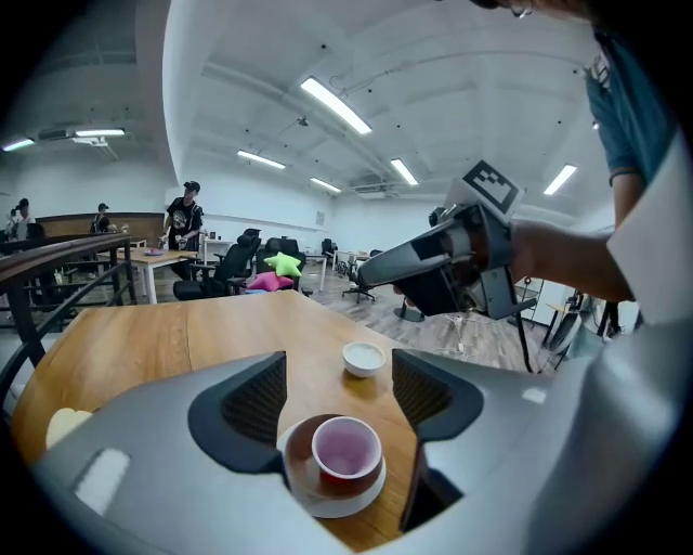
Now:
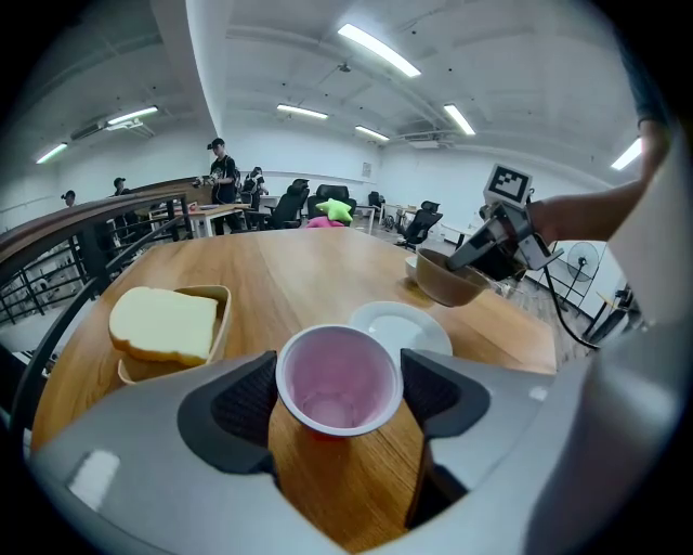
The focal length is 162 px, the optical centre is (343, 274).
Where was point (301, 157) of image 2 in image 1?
[257, 203]
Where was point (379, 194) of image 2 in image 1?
[332, 241]
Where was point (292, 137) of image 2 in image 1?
[250, 183]
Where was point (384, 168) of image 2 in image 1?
[336, 217]
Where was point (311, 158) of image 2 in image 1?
[266, 205]
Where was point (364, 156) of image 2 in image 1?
[317, 206]
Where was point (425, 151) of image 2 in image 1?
[373, 201]
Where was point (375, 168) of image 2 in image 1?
[327, 217]
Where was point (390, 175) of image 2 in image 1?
[341, 223]
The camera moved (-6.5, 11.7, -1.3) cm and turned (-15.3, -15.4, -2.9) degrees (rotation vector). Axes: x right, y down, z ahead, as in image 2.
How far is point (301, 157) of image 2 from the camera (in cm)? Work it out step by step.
In image 1: (257, 203)
Lens distortion: too large to triangulate
Estimated depth ≈ 460.2 cm
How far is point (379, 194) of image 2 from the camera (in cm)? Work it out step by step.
In image 1: (332, 241)
Lens distortion: small
Without the rotation = (332, 241) rotated by (15.3, 15.4, 2.9) degrees = (380, 191)
Shift in y = 191 − 194 = -3 px, too small to triangulate
Estimated depth ≈ 626.7 cm
